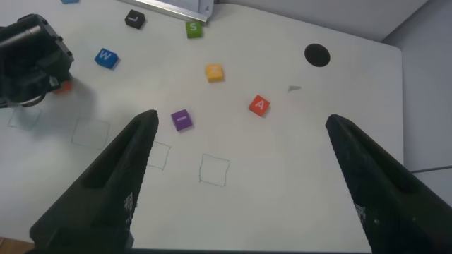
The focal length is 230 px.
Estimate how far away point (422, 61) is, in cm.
47.2
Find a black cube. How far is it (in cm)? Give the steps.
Location: (135, 20)
Endpoints: (127, 15), (143, 23)
Apparent size = √((143 − 127)² + (23 − 15)²) = 18 px
True size ≈ 3.5 cm
Depth = focal length × true size / apparent size = 230 × 3.5 / 18 = 44.7 cm
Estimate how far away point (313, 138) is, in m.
0.446
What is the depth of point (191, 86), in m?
0.450
